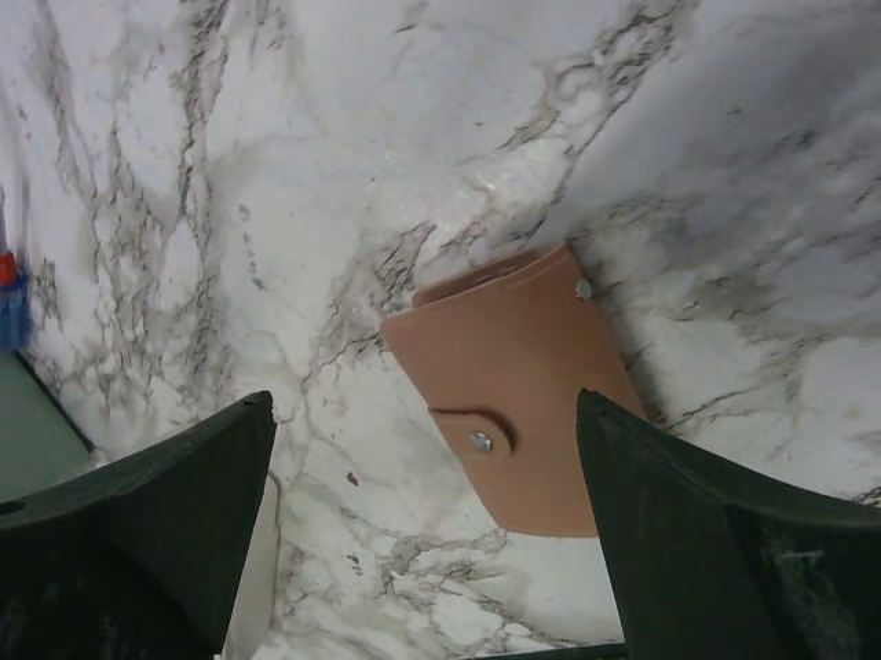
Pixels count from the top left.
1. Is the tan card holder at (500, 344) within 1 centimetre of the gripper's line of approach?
No.
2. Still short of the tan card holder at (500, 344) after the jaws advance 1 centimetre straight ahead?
Yes.
